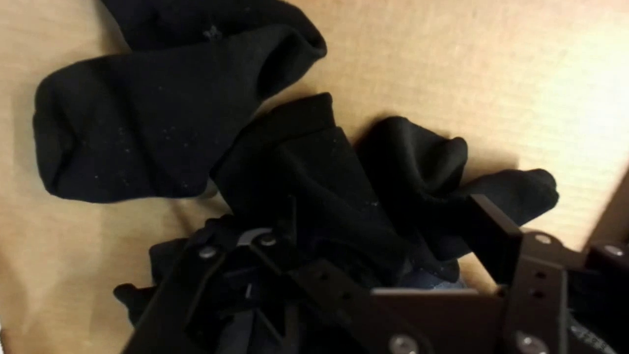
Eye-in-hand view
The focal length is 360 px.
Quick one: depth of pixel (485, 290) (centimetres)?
Somewhere near 24.0cm.

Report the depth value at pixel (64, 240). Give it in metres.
0.213m or so.

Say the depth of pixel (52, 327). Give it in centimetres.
That's 23.7cm.

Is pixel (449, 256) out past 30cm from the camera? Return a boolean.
False

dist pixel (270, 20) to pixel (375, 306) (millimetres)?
127mm

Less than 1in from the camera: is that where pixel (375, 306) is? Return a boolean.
False

